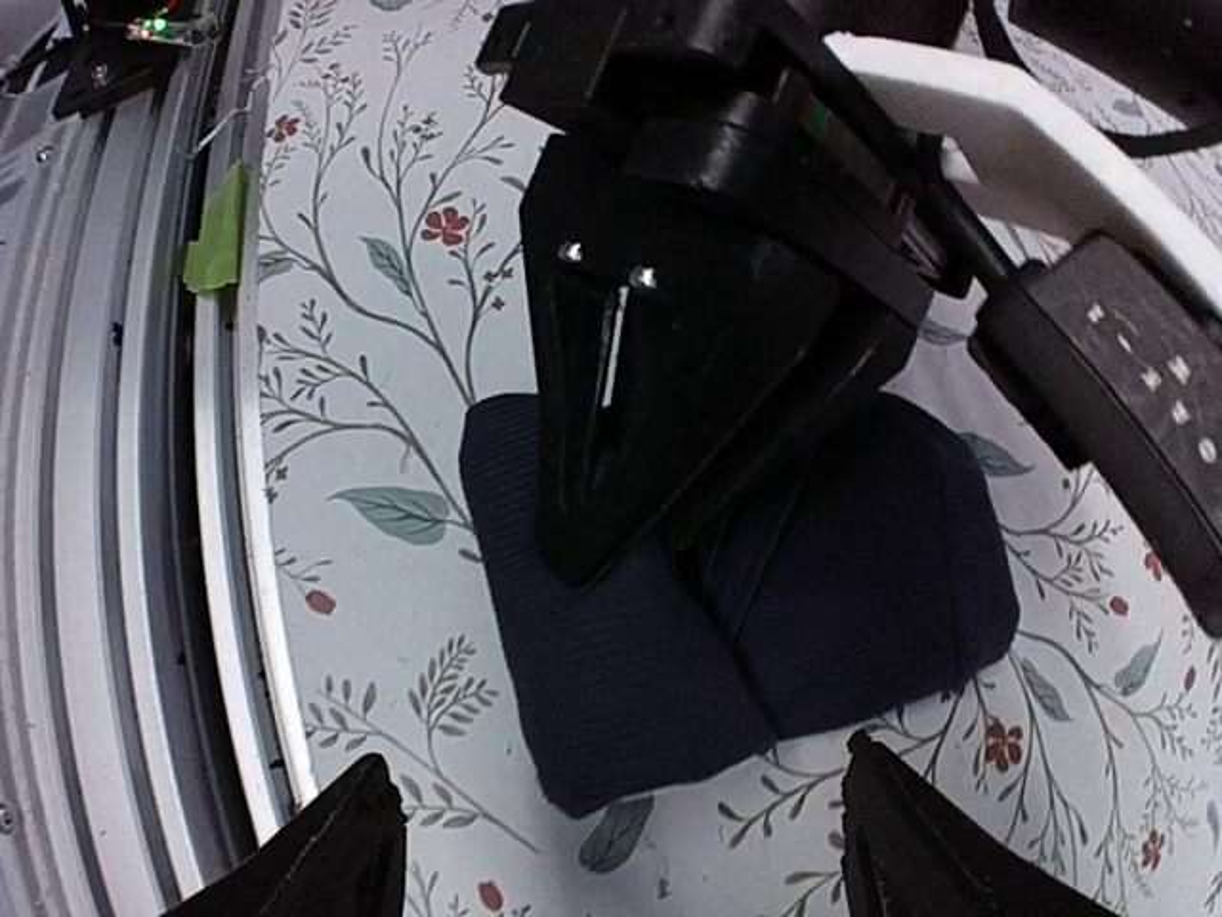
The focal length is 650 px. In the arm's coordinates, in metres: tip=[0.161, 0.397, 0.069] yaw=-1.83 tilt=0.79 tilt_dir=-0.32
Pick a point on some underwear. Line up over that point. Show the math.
Underwear: pixel (631, 669)
Spot straight below the gripper: (617, 773)
Offset right in the image ≈ 0.003 m
Offset up in the image ≈ 0.019 m
Image right, in the arm's axes = (cos(yaw), sin(yaw)) = (cos(-1.83), sin(-1.83)) = (-0.256, -0.967)
Image up, in the arm's axes = (-sin(yaw), cos(yaw)) = (0.967, -0.256)
Move = offset right · image right + offset up · image up = 0.003 · (-0.256, -0.967) + 0.019 · (0.967, -0.256) = (0.018, -0.008) m
Target = tip + move = (0.161, 0.397) + (0.018, -0.008) = (0.179, 0.389) m
Length of the move = √(0.018² + (-0.008)²) = 0.01970 m
Lined up already (within 0.02 m)? 0.01970 < 0.02, so yes
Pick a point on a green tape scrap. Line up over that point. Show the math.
Green tape scrap: pixel (220, 230)
Spot straight below the gripper: (617, 773)
Offset right in the image ≈ -0.145 m
Offset up in the image ≈ 0.172 m
Image right, in the arm's axes = (cos(yaw), sin(yaw)) = (cos(-1.83), sin(-1.83)) = (-0.256, -0.967)
Image up, in the arm's axes = (-sin(yaw), cos(yaw)) = (0.967, -0.256)
Move = offset right · image right + offset up · image up = -0.145 · (-0.256, -0.967) + 0.172 · (0.967, -0.256) = (0.203, 0.096) m
Target = tip + move = (0.161, 0.397) + (0.203, 0.096) = (0.364, 0.493) m
Length of the move = √(0.203² + 0.096²) = 0.225 m
Lined up already (within 0.02 m)? 0.225 ≥ 0.02, so no
